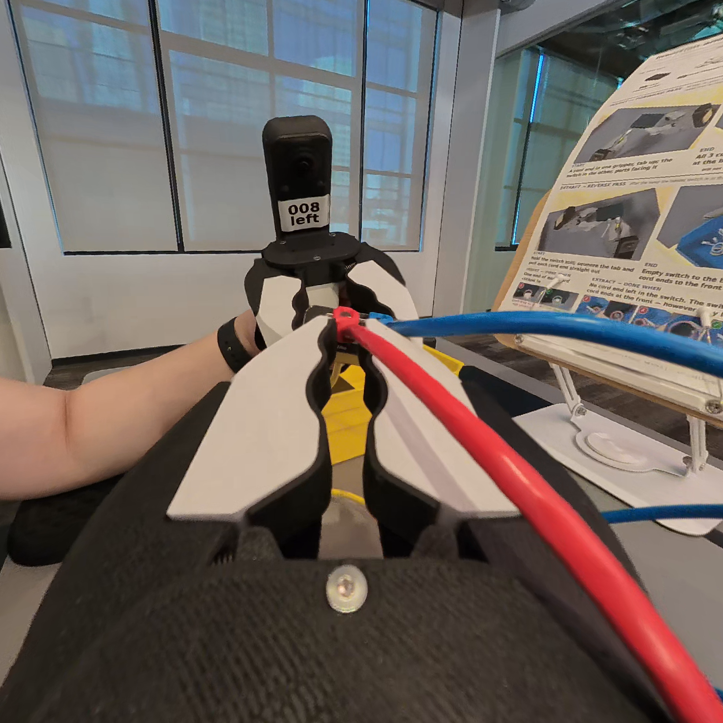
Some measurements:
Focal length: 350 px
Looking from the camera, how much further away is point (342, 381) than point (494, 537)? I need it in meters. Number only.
0.465
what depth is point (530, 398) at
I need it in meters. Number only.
0.615
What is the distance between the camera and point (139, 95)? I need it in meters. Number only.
2.166
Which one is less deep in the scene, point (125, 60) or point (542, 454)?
point (542, 454)
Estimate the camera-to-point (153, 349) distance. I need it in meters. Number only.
2.677
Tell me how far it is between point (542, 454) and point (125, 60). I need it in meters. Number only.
3.168
